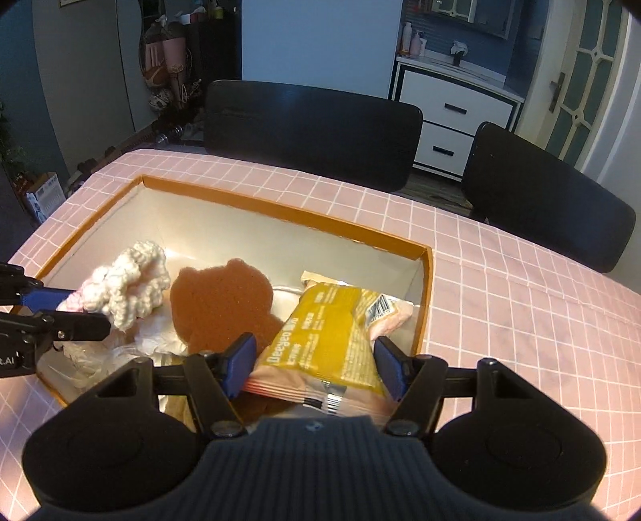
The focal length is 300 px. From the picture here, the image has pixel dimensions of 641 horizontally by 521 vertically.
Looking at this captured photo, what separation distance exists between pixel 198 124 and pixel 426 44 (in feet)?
6.533

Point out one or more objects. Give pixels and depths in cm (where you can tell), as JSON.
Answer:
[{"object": "yellow snack packet", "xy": [321, 333], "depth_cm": 15.1}, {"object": "brown bear-shaped sponge", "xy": [220, 301]}]

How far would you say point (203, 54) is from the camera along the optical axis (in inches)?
81.79

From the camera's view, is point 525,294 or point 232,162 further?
point 232,162

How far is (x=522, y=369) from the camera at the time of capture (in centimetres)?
27.0

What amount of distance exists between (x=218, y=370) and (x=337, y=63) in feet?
5.558

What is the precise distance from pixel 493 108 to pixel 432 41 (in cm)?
67.0

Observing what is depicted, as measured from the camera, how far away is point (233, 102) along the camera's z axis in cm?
46.8

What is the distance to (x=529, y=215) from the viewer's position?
420 mm

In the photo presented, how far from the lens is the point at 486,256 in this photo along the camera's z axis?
38.2 cm

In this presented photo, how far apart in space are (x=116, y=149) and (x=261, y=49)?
4.748ft

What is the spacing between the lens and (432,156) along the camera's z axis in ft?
5.414

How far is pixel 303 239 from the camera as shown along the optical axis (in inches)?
10.05

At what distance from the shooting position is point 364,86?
1.389 metres

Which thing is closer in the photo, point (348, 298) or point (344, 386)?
point (344, 386)

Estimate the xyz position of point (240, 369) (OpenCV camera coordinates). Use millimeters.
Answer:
(-30, 38, 113)

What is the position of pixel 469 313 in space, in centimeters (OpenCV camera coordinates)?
(17.9, 4.8, 31.9)

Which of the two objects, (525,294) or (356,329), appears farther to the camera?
(525,294)
